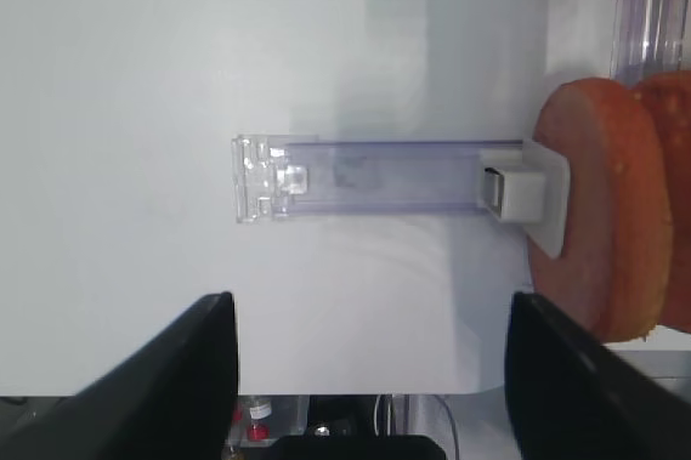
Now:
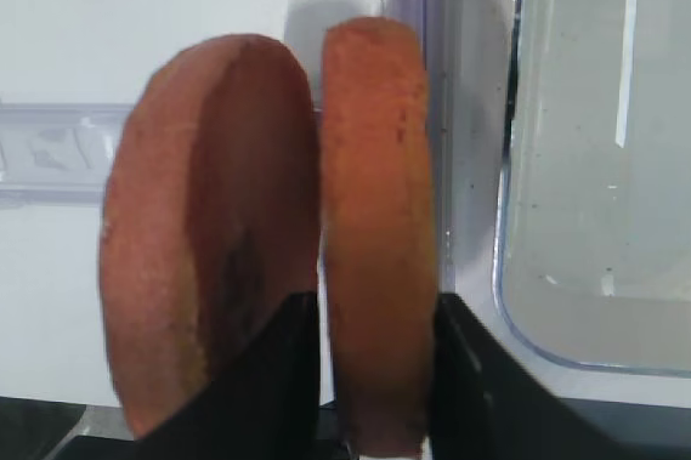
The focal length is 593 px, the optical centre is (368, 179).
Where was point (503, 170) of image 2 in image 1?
hidden
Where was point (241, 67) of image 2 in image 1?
[627, 95]
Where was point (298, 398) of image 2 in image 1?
on the gripper
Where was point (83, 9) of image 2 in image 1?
[402, 72]
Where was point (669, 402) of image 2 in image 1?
out of view
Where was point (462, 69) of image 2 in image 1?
hidden
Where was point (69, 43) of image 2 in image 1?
[386, 95]
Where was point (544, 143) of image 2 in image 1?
out of view
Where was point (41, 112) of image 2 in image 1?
[351, 145]
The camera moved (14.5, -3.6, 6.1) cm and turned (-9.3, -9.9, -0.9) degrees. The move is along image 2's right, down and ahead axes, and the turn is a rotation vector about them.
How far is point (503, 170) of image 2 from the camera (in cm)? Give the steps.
Same point in image 1: hidden, so can't triangulate
Depth by eye ~ 17.8 cm
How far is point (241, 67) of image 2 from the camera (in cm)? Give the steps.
Same point in image 1: (627, 95)
Lens distortion: small
Without the rotation = (627, 95) rotated by (9.3, 9.9, 0.9) degrees = (777, -15)
Disparity in x = 777 - 241 = 536 px
Pixels from centre = 777 - 368 = 409 px
Depth = (focal length * move right - pixels from centre * move ahead) / disparity = (593 * 14.5 - 409 * 6.1) / 536 = (8598.5 - 2494.9) / 536 = 6103.6 / 536 = 11.4 cm
